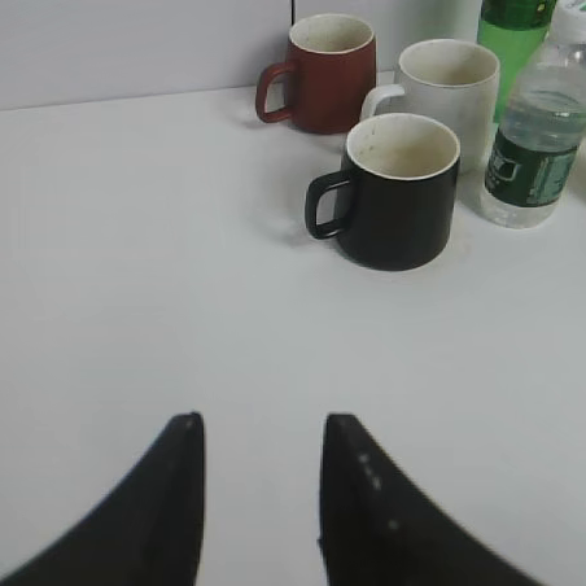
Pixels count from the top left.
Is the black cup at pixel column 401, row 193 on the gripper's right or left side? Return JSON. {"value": "right"}
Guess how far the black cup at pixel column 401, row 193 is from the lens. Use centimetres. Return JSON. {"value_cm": 43.3}
